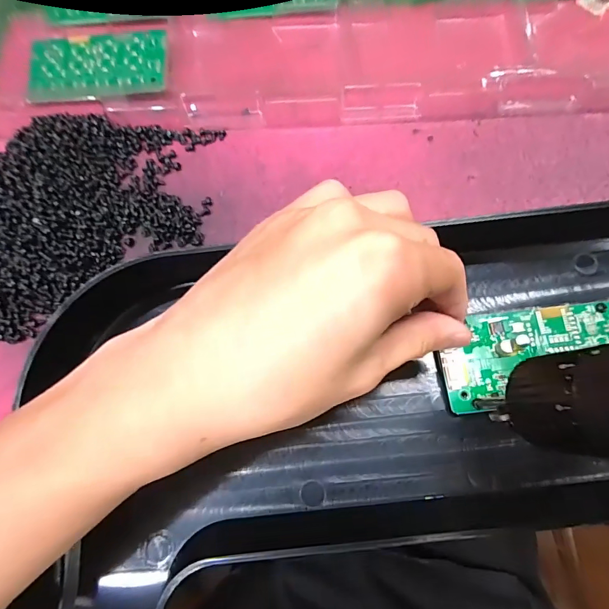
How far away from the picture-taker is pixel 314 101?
279mm

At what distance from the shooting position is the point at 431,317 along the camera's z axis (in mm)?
173

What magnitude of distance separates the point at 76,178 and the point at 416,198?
206mm

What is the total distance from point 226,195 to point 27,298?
126 mm

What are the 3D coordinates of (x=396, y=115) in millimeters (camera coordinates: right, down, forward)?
(59, -122, 273)

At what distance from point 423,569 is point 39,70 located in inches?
18.82

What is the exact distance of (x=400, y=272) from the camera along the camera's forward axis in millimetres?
126

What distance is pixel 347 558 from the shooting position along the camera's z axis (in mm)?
358

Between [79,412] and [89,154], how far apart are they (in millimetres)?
189

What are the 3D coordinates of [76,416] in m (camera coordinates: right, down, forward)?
(-0.074, 0.036, 0.138)

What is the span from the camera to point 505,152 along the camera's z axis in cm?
26.3

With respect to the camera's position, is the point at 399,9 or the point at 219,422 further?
the point at 399,9

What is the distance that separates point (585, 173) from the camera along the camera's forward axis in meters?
0.26

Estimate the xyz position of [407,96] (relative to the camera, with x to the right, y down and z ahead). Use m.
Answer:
(0.066, -0.133, 0.271)

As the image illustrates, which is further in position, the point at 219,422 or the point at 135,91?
the point at 135,91

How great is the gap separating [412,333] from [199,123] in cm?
20.0

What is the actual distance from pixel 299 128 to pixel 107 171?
0.406 feet

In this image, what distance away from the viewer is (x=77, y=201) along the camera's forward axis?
0.824ft

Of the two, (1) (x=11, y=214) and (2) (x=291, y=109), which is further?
(2) (x=291, y=109)

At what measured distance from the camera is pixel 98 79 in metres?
0.28

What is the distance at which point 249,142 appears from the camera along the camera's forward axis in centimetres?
27.1

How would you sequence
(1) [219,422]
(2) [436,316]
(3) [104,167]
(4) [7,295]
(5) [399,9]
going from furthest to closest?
(5) [399,9], (3) [104,167], (4) [7,295], (2) [436,316], (1) [219,422]

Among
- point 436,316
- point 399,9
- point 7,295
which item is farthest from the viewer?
point 399,9
